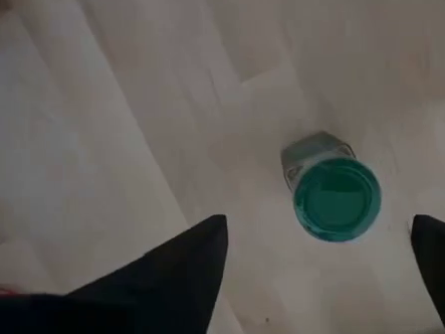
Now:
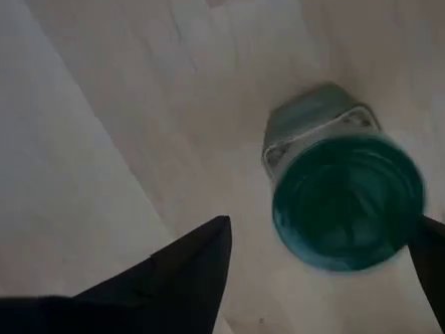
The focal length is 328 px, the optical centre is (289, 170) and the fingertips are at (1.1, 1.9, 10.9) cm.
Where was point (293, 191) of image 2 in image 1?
[305, 191]
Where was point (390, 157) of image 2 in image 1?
[364, 173]
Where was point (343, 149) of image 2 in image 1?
[336, 165]
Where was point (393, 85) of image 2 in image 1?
[364, 132]
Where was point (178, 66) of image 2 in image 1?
[214, 117]
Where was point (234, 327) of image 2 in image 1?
[244, 325]
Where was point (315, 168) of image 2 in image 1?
[320, 177]
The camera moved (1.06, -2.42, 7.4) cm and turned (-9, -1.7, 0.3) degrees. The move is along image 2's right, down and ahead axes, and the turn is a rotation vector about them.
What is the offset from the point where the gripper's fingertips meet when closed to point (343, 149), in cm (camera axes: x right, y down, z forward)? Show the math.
In image 1: (336, 165)
Lens distortion: small
Without the rotation = (336, 165) rotated by (9, 1.7, -0.3) degrees = (347, 112)
Disparity in y = 112 - 149 = -37 px
Pixels from centre = 112 - 170 = -58 px
Depth = (focal length · move down - pixels from centre · move ahead) / disparity = (328 · (-2.42) - (-58) · 7.4) / (-37) = (-793.76 - (-429.2)) / (-37) = -364.56 / (-37) = 9.9 cm
Right of the camera = (x - centre x) · depth / focal length = (343 - 289) · 9.9 / 328 = 1.6 cm
Down from the camera = (y - centre y) · depth / focal length = (149 - 170) · 9.9 / 328 = -0.6 cm
From the fingertips = (right, down, depth) - fingertips = (1.6, -0.6, 9.9) - (1.1, 1.9, 10.9) = (0.5, -2.5, -1.0) cm
Between the fingers? no
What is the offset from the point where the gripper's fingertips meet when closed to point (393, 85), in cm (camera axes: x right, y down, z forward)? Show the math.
In image 1: (364, 132)
Lens distortion: small
Without the rotation = (364, 132) rotated by (9, 1.7, -0.3) degrees = (377, 77)
Disparity in x = 377 - 393 = -16 px
Pixels from centre = 377 - 289 = 88 px
Depth = (focal length · move right - pixels from centre · move ahead) / disparity = (328 · 1.06 - 88 · 7.4) / (-16) = (347.68 - 651.2) / (-16) = -303.52 / (-16) = 19.0 cm
Right of the camera = (x - centre x) · depth / focal length = (393 - 289) · 19.0 / 328 = 6.0 cm
Down from the camera = (y - centre y) · depth / focal length = (85 - 170) · 19.0 / 328 = -4.9 cm
From the fingertips = (right, down, depth) - fingertips = (6.0, -4.9, 19.0) - (1.1, 1.9, 10.9) = (4.9, -6.8, 8.1) cm
Between the fingers? no
